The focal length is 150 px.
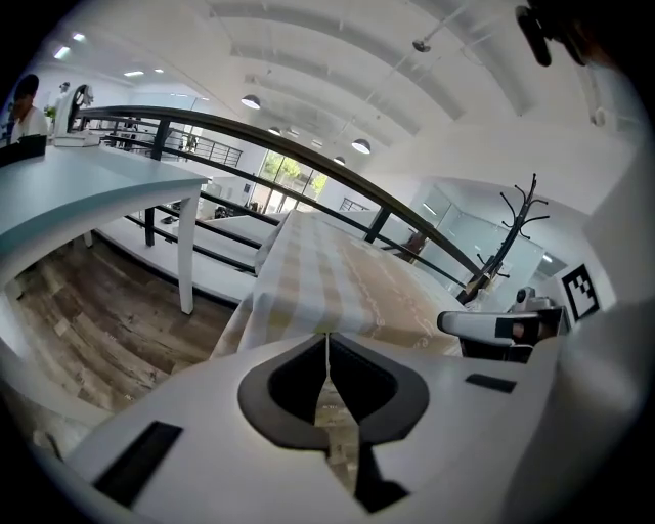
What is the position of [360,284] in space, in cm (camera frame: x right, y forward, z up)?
(7.4, 32.4, -5.7)

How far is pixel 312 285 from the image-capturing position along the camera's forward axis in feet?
0.790

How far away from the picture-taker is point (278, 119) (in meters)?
4.083

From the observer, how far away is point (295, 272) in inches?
9.80

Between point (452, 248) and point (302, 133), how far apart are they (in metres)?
5.723

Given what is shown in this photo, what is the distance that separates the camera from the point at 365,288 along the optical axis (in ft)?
1.049

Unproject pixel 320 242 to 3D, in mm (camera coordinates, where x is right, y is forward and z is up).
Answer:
(-16, 440, 44)

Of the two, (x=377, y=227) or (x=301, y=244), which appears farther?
(x=377, y=227)

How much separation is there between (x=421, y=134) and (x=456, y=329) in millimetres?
4630

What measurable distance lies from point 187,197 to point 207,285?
0.591 m

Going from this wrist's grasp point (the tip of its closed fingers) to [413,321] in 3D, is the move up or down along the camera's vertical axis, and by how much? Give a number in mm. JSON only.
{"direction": "down", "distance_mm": 83}

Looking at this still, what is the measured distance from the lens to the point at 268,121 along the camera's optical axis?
4.186 meters

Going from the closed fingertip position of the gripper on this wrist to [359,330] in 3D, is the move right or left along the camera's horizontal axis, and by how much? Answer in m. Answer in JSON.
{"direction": "right", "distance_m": 0.046}

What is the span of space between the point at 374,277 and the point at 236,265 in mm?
807

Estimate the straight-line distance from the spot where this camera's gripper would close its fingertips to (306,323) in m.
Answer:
0.115

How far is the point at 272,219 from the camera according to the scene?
2.537ft

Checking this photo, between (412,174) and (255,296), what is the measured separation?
3.969 m

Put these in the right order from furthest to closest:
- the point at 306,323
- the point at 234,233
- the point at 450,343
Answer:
1. the point at 234,233
2. the point at 450,343
3. the point at 306,323

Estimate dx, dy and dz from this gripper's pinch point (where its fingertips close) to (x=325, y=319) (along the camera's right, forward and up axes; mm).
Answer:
(-9, 104, -37)

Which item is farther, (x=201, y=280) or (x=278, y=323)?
(x=201, y=280)

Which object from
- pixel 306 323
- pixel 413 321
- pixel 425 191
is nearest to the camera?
pixel 306 323

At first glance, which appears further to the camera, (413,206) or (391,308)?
(413,206)

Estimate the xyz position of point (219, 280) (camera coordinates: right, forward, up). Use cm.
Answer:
(-67.5, 86.1, -14.9)

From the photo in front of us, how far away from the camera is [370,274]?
0.400 metres

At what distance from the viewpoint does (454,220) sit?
333.6 centimetres

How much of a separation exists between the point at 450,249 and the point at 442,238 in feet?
0.469

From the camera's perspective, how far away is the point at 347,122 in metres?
3.591
